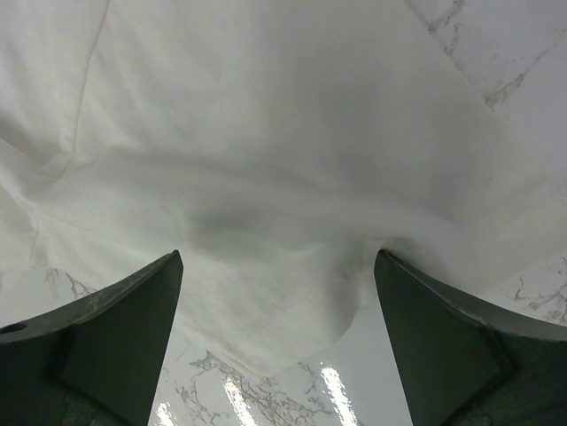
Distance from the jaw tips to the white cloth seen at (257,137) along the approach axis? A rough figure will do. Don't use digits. Four centimetres.
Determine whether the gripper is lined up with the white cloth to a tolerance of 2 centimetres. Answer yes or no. No.
